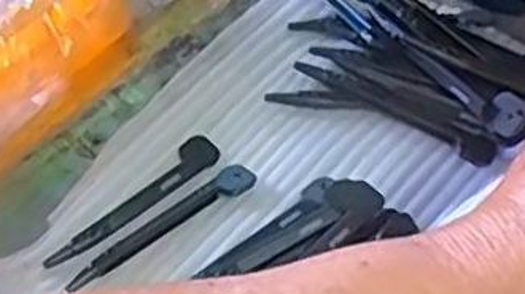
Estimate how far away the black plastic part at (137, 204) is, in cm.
42.0
